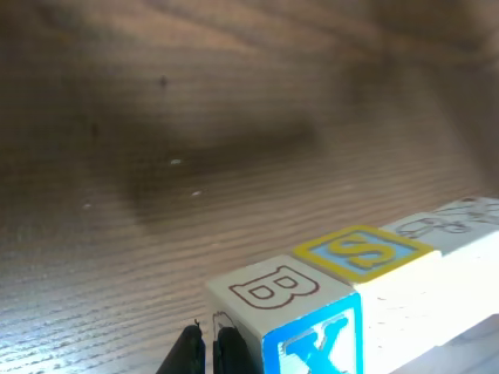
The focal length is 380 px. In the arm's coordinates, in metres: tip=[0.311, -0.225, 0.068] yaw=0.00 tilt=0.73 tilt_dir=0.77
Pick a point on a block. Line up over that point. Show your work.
Block: at (293, 310)
Where the gripper would land: (109, 295)
Offset right in the image ≈ 0.012 m
Offset up in the image ≈ 0.011 m (measured in the arm's xy plane; from this camera angle, the point appears below the landing spot)
Image right, in the arm's axes = (cos(yaw), sin(yaw)) = (cos(0.00), sin(0.00)) = (1.000, 0.000)
Image up, in the arm's axes = (-sin(yaw), cos(yaw)) = (0.000, 1.000)
Move = offset right * image right + offset up * image up = 0.012 * (1.000, 0.000) + 0.011 * (0.000, 1.000) = (0.012, 0.011) m
Target = tip + move = (0.311, -0.225) + (0.012, 0.011) = (0.323, -0.214) m
Length of the move = sqrt(0.012^2 + 0.011^2) = 0.016 m
Lined up before the move (within 0.02 m)? 0.016 < 0.02, so yes
